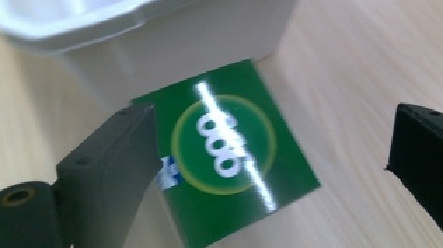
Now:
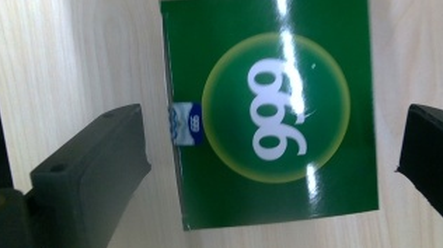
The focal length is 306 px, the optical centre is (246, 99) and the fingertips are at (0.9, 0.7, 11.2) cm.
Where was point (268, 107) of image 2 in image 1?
[219, 141]
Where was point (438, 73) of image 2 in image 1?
[338, 109]
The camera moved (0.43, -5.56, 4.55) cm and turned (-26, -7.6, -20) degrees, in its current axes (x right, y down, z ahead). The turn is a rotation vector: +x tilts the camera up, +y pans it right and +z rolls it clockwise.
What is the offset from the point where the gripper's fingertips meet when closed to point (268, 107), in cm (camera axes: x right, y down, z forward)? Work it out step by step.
In image 1: (219, 141)
Lens distortion: small
With the camera's turn undone = (219, 141) rotated by (26, 7.6, 20) degrees = (271, -4)
Shift in y = -4 - 107 = -111 px
Pixels from centre = -4 - 99 = -103 px
Depth = (focal length * move down - pixels from centre * move ahead) / shift = (306 * (-5.56) - (-103) * 4.55) / (-111) = (-1701.36 - (-468.65)) / (-111) = -1232.71 / (-111) = 11.1 cm
Right of the camera = (x - centre x) * depth / focal length = (268 - 246) * 11.1 / 306 = 0.8 cm
Down from the camera = (y - centre y) * depth / focal length = (107 - 99) * 11.1 / 306 = 0.3 cm
Offset = (right, down, depth) - fingertips = (0.8, 0.3, 11.1) - (0.9, 0.7, 11.2) = (-0.1, -0.4, -0.1) cm
Would closing now pinch that exact spot? yes
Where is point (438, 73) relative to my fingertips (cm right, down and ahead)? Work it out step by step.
In image 1: (338, 109)
Lens distortion: small
With the camera's turn undone = (338, 109) rotated by (26, 7.6, 20) degrees = (408, 6)
Shift in y = 6 - 73 = -67 px
Pixels from centre = 6 - 99 = -93 px
Depth = (focal length * move down - pixels from centre * move ahead) / shift = (306 * (-5.56) - (-93) * 4.55) / (-67) = (-1701.36 - (-423.15)) / (-67) = -1278.21 / (-67) = 19.1 cm
Right of the camera = (x - centre x) * depth / focal length = (438 - 246) * 19.1 / 306 = 12.0 cm
Down from the camera = (y - centre y) * depth / focal length = (73 - 99) * 19.1 / 306 = -1.6 cm
Offset = (right, down, depth) - fingertips = (12.0, -1.6, 19.1) - (0.9, 0.7, 11.2) = (11.1, -2.3, 7.9) cm
Would closing now pinch that exact spot? no
